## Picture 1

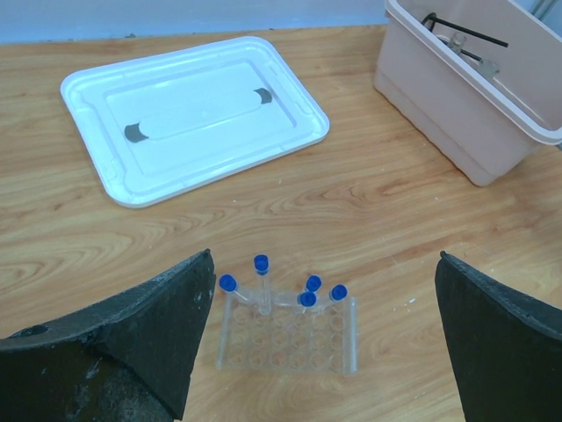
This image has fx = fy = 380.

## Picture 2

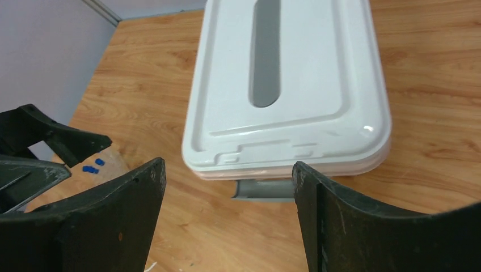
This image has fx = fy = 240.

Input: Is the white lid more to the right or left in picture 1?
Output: left
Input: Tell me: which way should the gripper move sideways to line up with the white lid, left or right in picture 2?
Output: right
